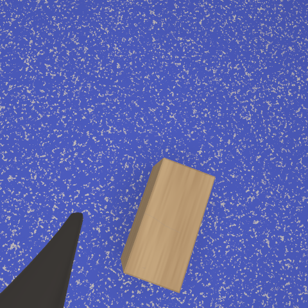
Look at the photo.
[request] In the image from the wrist camera, what shift lines the gripper up on the block?
(A) 1cm to the left, then 6cm up
(B) 1cm to the left, then 6cm down
[reply] B
[request] Along the gripper's pointing direction, how far is the fingertip plane from the block?
(A) 3cm
(B) 6cm
[reply] B
